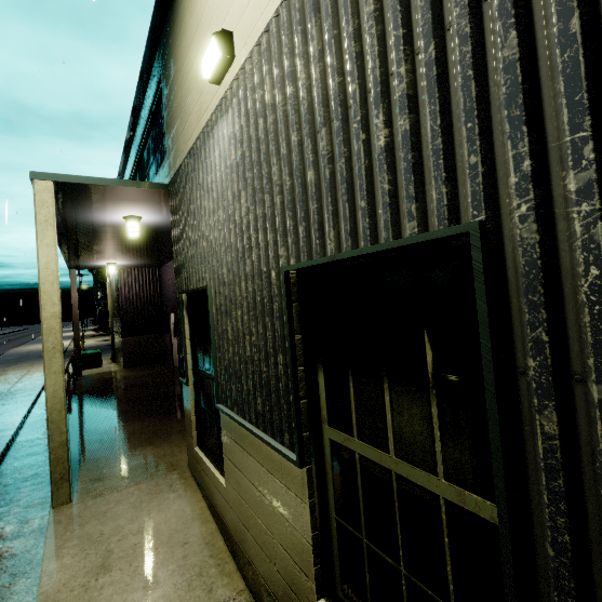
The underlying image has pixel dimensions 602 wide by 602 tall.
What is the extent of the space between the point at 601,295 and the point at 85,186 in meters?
6.53

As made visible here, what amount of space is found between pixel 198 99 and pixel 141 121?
16.1 feet

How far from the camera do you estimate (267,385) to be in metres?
3.16

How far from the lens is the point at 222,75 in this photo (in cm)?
346

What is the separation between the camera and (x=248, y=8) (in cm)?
293

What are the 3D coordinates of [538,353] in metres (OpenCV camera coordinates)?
(0.84, 0.18, 1.26)

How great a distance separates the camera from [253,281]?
3254mm

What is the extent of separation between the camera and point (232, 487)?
417cm

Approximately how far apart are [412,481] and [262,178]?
2.47 metres

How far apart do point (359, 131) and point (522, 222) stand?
104 cm

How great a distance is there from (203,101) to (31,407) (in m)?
13.0

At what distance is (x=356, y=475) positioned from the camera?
243 cm

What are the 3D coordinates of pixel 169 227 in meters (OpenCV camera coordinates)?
(-3.47, -1.95, 8.89)

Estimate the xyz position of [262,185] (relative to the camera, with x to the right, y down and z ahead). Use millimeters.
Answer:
(-342, -1014, 2958)

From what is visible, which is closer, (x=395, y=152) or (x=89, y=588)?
(x=395, y=152)

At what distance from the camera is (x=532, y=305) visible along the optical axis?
4.14 ft

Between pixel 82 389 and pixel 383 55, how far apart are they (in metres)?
14.8

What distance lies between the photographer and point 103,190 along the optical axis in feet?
18.9

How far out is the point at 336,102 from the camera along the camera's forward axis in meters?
2.05

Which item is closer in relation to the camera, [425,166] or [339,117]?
[425,166]

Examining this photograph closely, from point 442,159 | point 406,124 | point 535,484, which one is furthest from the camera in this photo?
point 406,124

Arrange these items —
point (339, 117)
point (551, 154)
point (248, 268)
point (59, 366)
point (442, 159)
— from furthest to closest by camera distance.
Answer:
1. point (59, 366)
2. point (248, 268)
3. point (339, 117)
4. point (442, 159)
5. point (551, 154)

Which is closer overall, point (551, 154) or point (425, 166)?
point (551, 154)
